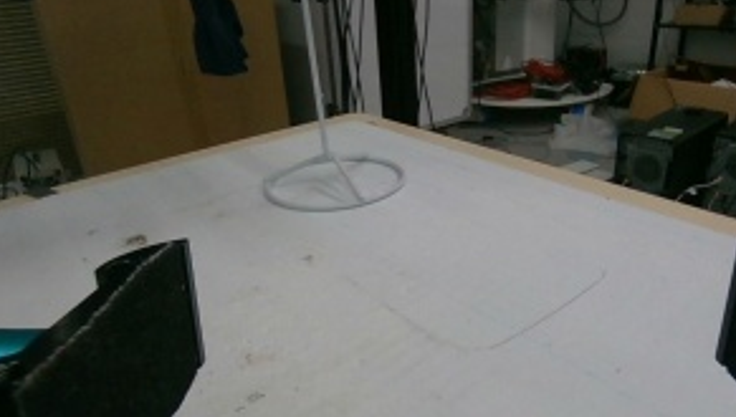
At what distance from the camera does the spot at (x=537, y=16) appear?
3.224 m

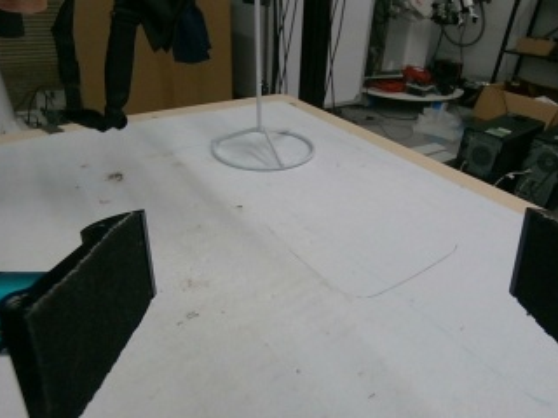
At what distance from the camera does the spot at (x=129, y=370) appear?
0.225 m

